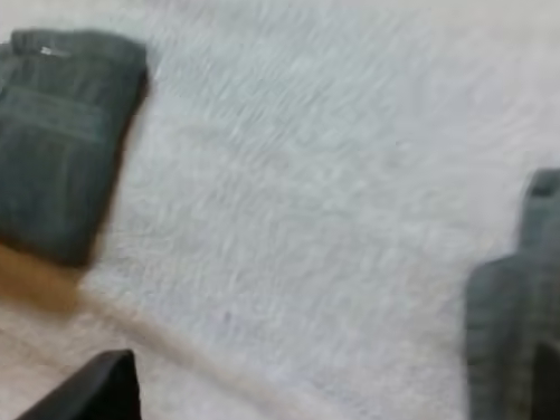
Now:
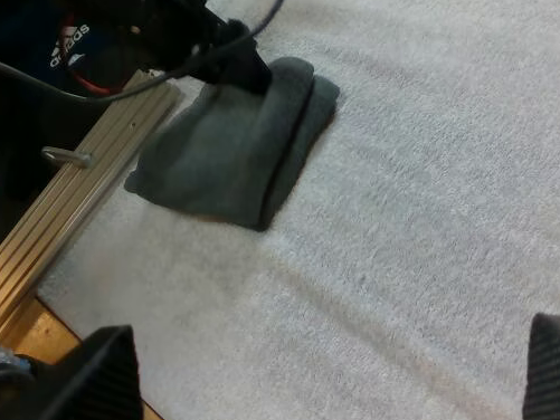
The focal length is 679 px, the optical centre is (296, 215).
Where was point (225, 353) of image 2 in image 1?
out of view
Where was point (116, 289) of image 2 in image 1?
out of view
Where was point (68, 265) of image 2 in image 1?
out of view
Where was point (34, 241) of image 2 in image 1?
out of view
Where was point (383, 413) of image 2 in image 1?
out of view
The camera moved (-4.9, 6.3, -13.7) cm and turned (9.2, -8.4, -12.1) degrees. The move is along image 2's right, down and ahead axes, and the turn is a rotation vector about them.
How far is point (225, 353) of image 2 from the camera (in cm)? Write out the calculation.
In image 1: out of view, so can't triangulate
Estimated depth ~ 52.6 cm
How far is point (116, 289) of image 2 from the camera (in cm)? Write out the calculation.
In image 1: out of view, so can't triangulate
Estimated depth ~ 61.8 cm
